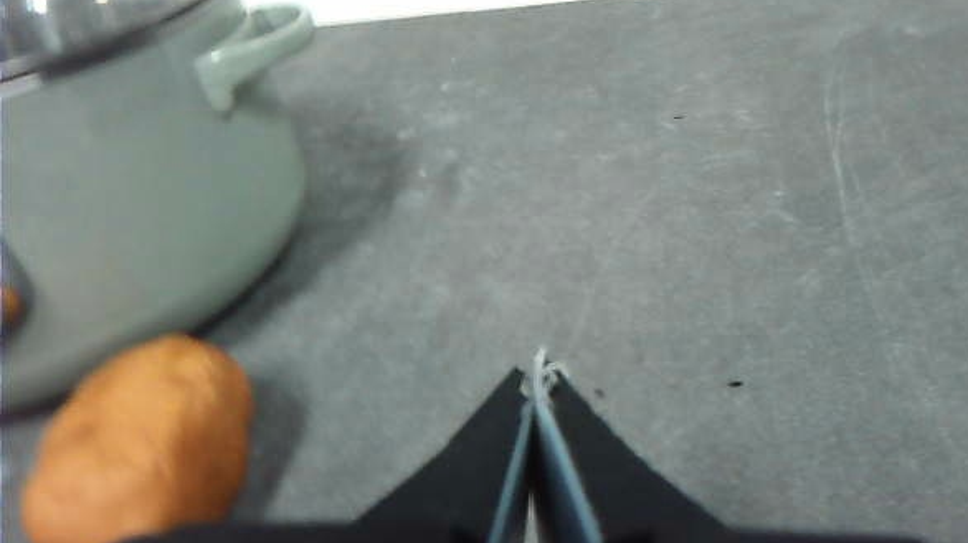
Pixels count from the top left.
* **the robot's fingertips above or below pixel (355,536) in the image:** above
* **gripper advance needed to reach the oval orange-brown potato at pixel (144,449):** 9.0 centimeters
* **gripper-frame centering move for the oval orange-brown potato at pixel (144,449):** 12.4 centimeters to the left, 7.3 centimeters down
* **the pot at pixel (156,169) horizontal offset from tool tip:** 15.2 centimeters to the left
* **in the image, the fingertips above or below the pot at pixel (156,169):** below
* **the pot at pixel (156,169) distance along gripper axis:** 18.1 centimeters
